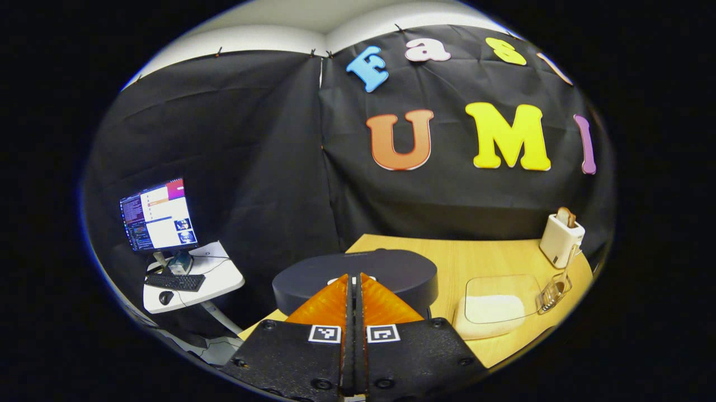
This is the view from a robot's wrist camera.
the depth at the spot at pixel x=342, y=215?
93.7 centimeters

Judging from the image, how far is the spot at pixel x=277, y=81 from the spot at pixel x=454, y=242?
122.5 centimeters

How far apart, point to point, are the spot at pixel x=221, y=200 and the spot at pixel x=283, y=213?
33.2 centimeters

What's the z-distance of the spot at pixel x=221, y=200 from the camera?
67.3 centimeters

I'd like the distance from the camera to the spot at pixel x=231, y=143.
62.9 centimeters

What's the depth to the spot at pixel x=283, y=213?
84.3 centimeters

Give an estimate of the distance between the spot at pixel x=342, y=215 and the spot at pixel x=231, y=143.
70.3 centimeters

